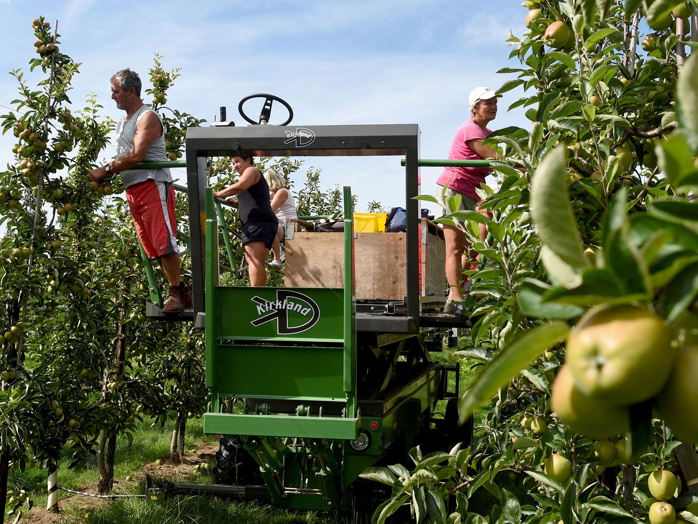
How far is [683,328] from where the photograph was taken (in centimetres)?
43

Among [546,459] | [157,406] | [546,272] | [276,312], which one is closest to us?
[546,272]

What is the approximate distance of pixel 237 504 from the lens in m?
4.76

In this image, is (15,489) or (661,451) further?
(15,489)

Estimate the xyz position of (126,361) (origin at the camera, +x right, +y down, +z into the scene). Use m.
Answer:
(-1.97, 0.88, 5.41)

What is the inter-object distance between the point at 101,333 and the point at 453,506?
10.0ft

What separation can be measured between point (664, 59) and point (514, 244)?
2.23 ft

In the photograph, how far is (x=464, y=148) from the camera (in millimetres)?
4285

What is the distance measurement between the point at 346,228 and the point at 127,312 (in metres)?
2.73

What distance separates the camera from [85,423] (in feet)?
14.4

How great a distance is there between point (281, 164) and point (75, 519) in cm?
571

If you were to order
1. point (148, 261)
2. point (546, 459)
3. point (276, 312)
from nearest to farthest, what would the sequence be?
point (546, 459) < point (276, 312) < point (148, 261)

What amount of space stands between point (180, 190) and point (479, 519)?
4.19 m

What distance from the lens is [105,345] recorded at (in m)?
5.04

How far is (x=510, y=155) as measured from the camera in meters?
1.77

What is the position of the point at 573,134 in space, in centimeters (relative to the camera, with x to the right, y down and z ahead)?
(59, -34, 162)

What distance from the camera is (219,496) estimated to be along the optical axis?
15.8ft

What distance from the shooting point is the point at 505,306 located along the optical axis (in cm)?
151

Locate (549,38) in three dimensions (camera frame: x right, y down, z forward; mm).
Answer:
(498, -557, 1519)

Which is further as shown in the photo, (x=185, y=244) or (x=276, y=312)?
(x=185, y=244)

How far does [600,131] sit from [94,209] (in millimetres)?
4386

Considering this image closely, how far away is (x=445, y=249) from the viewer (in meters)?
5.59
